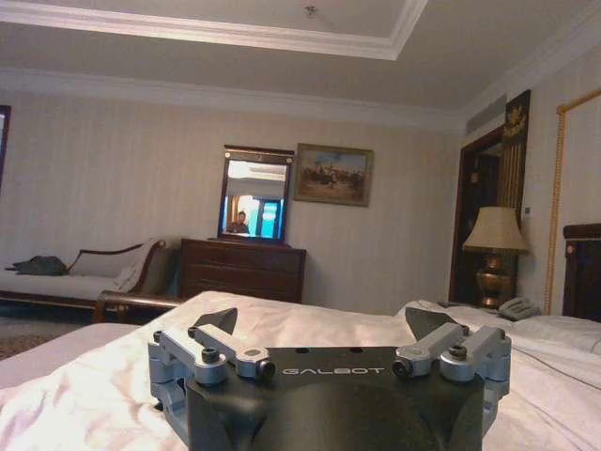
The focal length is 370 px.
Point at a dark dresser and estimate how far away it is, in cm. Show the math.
Pixel: (268, 272)
Edge pixels: (181, 268), (302, 275)
Apparent span = √((302 - 181)² + (275 - 268)²) = 121 px
True span ≈ 109.9 cm
Distance from the camera = focal length × true span / apparent span = 370 × 109.9 / 121 = 336.1 cm
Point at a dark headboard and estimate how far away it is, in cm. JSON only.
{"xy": [583, 237], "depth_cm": 201.9}
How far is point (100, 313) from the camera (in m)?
1.87
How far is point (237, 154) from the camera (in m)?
3.85
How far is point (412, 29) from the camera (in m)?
2.56
